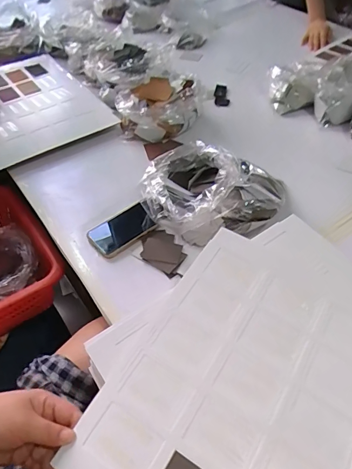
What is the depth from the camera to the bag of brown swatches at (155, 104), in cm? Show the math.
Opposite edges: (114, 100), (207, 99)
Real size across the line of sight ≈ 22.9 cm
Size in pixels = √((207 − 114)² + (100 − 99)²) = 93 px
Focal length ≈ 380 px
Depth = focal length × real size ÷ size in pixels = 380 × 22.9 ÷ 93 = 93.6 cm
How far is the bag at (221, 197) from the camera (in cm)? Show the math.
Opposite edges: (151, 161), (266, 224)
Real size across the line of sight ≈ 24.2 cm
Size in pixels = √((266 − 151)² + (224 − 161)²) = 131 px
Depth = focal length × real size ÷ size in pixels = 380 × 24.2 ÷ 131 = 70.2 cm
